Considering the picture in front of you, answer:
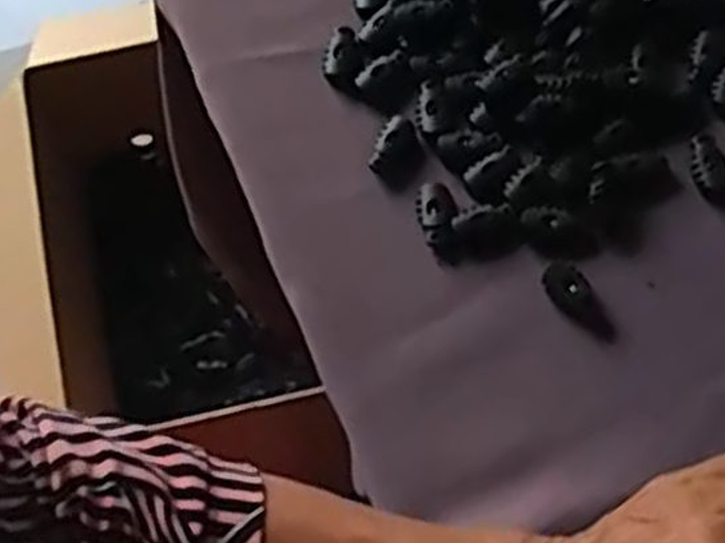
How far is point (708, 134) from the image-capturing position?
0.459m

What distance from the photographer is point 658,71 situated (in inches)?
18.42

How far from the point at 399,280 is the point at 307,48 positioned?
128 millimetres

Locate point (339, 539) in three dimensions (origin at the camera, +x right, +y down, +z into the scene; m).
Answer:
(-0.008, 0.096, 0.366)

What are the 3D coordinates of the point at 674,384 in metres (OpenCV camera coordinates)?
(0.131, 0.048, 0.423)

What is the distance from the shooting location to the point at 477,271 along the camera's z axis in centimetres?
44.7

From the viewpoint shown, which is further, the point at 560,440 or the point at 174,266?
the point at 174,266

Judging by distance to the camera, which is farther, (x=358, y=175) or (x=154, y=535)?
(x=358, y=175)

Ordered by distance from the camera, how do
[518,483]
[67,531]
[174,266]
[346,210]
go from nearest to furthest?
[67,531] < [518,483] < [346,210] < [174,266]

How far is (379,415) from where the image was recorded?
0.438m

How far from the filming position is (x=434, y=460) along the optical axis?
428 mm

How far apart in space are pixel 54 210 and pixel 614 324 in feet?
2.234

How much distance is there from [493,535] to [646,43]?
0.795 feet

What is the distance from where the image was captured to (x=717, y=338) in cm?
43.1

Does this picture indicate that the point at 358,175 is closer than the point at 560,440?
No

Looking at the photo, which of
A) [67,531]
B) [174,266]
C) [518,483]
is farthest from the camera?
[174,266]

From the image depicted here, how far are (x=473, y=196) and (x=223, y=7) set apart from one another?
0.159 m

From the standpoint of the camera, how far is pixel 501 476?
1.367 feet

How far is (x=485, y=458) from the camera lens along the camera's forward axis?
1.382ft

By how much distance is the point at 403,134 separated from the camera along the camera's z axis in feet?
1.537

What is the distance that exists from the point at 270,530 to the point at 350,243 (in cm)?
14.4

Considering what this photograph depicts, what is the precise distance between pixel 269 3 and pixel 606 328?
0.228 metres

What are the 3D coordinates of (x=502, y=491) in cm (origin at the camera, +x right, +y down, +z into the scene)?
(5.7, 9.0, 41.4)
